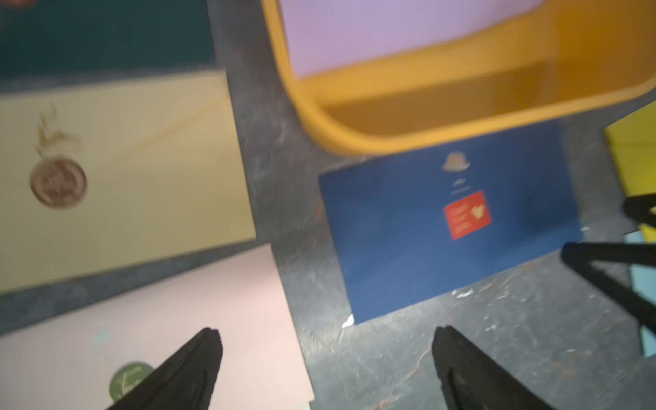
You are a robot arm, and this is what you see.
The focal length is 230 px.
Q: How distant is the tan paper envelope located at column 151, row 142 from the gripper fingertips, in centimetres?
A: About 15.7 cm straight-line.
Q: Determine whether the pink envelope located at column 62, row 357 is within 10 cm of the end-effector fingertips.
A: No.
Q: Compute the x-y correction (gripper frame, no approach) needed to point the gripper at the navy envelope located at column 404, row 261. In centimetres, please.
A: The sideways and vertical offset from the gripper's axis to the navy envelope located at column 404, row 261 is 6.2 cm to the right and 3.0 cm down.
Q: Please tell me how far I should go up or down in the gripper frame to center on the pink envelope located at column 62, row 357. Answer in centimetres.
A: The gripper's vertical error to the pink envelope located at column 62, row 357, expressed in its own frame, is 5.7 cm down.
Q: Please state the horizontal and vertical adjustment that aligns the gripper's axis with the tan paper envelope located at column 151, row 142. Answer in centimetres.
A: You'd move 11.6 cm to the left and 5.4 cm up.
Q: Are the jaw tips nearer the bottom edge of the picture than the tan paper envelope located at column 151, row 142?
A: Yes.
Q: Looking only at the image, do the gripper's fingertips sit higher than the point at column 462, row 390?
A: Yes.
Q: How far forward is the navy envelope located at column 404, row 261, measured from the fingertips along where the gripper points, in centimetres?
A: The navy envelope located at column 404, row 261: 8.1 cm.
